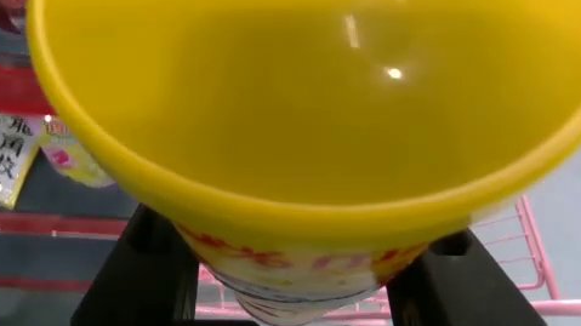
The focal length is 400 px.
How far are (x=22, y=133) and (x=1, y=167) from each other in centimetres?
6.1

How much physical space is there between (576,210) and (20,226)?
1.908m

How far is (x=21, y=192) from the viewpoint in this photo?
1.918 ft

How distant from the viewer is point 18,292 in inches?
37.19

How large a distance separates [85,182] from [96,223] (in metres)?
0.069

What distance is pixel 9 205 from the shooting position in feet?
1.861

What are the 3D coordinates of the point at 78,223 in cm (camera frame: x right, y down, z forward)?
(-34.0, 9.8, 61.3)

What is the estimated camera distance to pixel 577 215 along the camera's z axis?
5.550ft

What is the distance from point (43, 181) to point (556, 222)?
1.761m

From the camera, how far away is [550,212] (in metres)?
1.654

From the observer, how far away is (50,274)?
0.892 metres

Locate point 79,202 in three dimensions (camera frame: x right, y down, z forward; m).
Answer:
(-0.336, 0.065, 0.609)

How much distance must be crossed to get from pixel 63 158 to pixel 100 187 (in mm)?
82

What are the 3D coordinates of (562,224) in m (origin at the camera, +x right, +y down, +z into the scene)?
(1.036, 0.235, 1.648)

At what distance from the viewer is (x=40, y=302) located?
0.956m

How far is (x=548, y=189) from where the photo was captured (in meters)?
1.689

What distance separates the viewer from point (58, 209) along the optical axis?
59.8 centimetres
